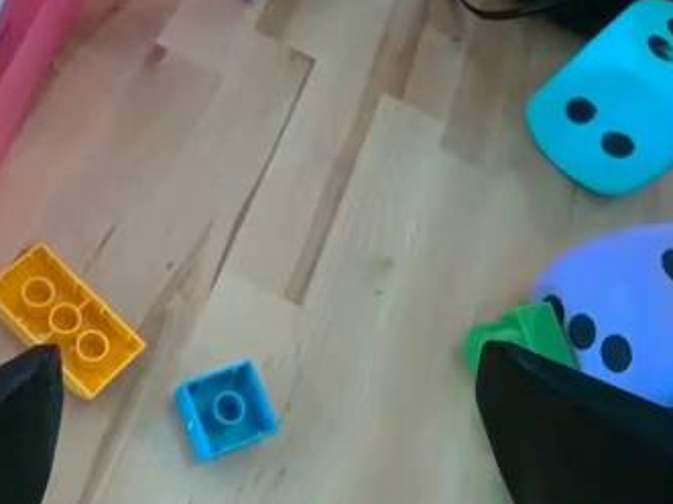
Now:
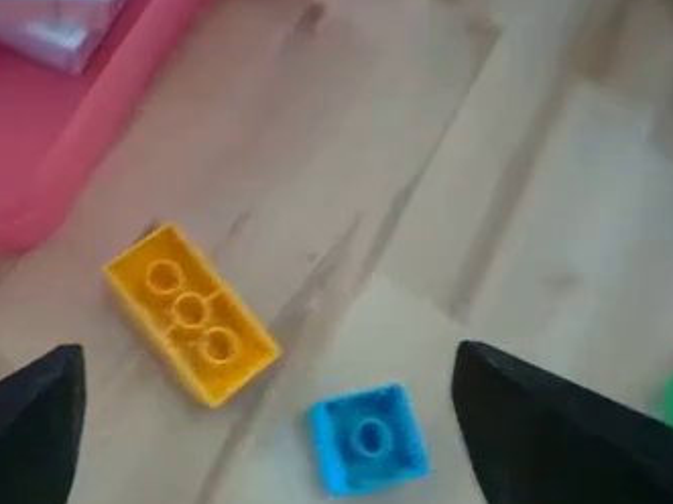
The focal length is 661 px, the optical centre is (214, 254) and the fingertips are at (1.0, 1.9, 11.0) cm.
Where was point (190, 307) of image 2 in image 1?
[64, 316]
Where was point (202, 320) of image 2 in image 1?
[76, 326]
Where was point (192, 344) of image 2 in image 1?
[68, 347]
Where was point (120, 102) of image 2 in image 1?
out of view
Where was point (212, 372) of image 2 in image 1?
[87, 369]
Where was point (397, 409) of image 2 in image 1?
[249, 382]
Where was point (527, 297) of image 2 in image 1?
[354, 281]
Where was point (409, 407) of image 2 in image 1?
[259, 379]
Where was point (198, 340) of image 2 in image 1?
[73, 343]
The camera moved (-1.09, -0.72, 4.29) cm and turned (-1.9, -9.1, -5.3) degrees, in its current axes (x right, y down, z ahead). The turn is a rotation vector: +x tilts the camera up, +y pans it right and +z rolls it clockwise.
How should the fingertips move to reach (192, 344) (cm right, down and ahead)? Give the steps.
Same point in image 1: (68, 347)
Lens distortion: small
Corrected for the turn = (68, 347) rotated by (1.9, 9.1, 5.3) degrees = (169, 314)
Parallax in y = 314 - 344 = -30 px
Pixels from centre = 314 - 254 = 60 px
Depth = (focal length × move down - pixels from centre × move ahead) / parallax = (661 × (-0.72) - 60 × 4.29) / (-30) = (-475.92 - 257.4) / (-30) = -733.32 / (-30) = 24.4 cm
Right of the camera = (x - centre x) × depth / focal length = (192 - 214) × 24.4 / 661 = -0.8 cm
Down from the camera = (y - centre y) × depth / focal length = (344 - 254) × 24.4 / 661 = 3.3 cm
From the fingertips = (right, down, depth) - fingertips = (-0.8, 3.3, 24.4) - (1.0, 1.9, 11.0) = (-1.8, 1.4, 13.4) cm
Would closing now pinch that exact spot? no
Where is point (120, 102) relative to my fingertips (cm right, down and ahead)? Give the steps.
Same point in image 1: out of view, so can't triangulate
Depth ≈ 25.4 cm
Right of the camera = (x - centre x) × depth / focal length = (120 - 214) × 25.4 / 661 = -3.6 cm
Down from the camera = (y - centre y) × depth / focal length = (102 - 254) × 25.4 / 661 = -5.8 cm
From the fingertips = (right, down, depth) - fingertips = (-3.6, -5.8, 25.4) - (1.0, 1.9, 11.0) = (-4.6, -7.7, 14.4) cm
Would closing now pinch that exact spot? no
